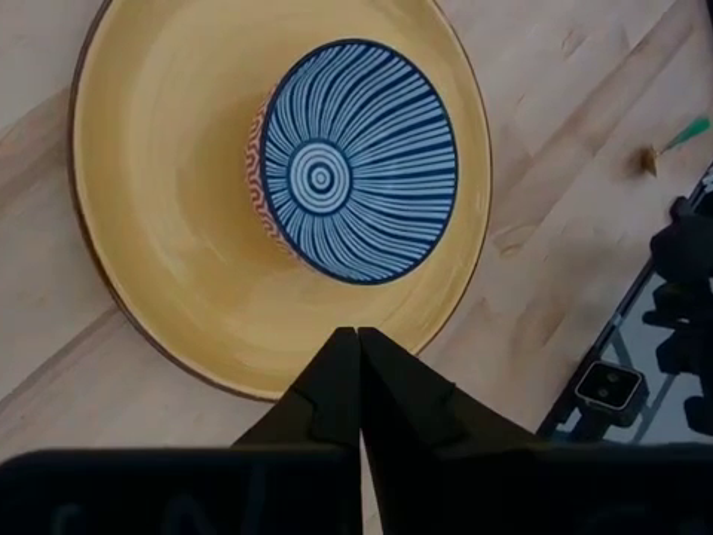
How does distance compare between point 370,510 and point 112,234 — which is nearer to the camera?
point 112,234

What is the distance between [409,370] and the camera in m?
0.083

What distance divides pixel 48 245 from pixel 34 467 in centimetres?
21.9

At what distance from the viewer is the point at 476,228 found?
1.157ft

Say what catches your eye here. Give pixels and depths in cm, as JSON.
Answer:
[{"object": "plate", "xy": [178, 297], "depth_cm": 24.4}]

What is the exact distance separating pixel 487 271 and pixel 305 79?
228 mm

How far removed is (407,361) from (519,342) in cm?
36.6

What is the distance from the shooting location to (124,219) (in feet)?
0.734

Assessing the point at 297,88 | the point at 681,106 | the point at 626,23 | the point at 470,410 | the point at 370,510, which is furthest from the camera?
the point at 681,106

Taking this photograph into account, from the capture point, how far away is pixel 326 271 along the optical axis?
229mm

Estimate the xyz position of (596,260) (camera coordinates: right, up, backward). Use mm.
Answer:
(233, 6, -489)

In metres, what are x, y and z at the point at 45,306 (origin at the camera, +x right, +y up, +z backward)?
(-0.147, -0.019, -0.214)

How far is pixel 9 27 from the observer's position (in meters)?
0.200

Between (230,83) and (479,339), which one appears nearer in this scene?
(230,83)

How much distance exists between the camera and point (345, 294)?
1.012ft

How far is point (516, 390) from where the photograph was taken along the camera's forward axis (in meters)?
0.426

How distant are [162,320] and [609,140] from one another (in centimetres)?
45.8

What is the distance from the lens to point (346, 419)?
0.065 m
